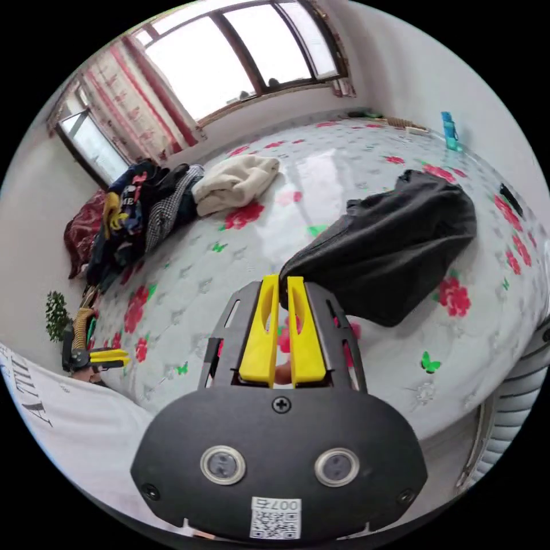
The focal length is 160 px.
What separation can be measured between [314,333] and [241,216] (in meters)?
0.437

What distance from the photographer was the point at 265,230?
37.4 cm

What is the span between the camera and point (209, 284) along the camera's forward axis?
34.7 cm

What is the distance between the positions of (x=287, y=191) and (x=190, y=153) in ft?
4.566

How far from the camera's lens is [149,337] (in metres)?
0.332

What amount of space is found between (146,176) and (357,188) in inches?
27.77

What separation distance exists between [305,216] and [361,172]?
26.6 cm

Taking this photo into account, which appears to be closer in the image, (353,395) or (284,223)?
(353,395)

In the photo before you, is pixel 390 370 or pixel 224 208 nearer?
pixel 390 370

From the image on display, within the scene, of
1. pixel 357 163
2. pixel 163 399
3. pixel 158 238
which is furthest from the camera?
pixel 158 238

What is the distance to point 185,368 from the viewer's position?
10.24 inches

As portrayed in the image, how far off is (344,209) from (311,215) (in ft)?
0.251

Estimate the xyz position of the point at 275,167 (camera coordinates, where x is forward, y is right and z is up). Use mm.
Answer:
(493, 6, 396)

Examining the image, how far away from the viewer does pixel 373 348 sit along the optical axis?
181 mm

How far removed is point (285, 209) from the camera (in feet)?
1.284

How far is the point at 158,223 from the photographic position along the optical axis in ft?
1.503

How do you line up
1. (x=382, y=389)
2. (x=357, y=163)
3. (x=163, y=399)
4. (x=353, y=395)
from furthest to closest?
(x=357, y=163), (x=163, y=399), (x=382, y=389), (x=353, y=395)

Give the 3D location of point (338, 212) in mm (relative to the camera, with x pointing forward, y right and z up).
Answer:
(326, 147, 149)

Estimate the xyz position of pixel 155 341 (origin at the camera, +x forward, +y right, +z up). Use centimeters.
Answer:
(31.6, -29.2, -15.5)

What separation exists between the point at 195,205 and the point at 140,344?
0.508 meters

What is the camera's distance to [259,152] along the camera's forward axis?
768 mm

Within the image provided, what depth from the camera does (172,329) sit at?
0.320m
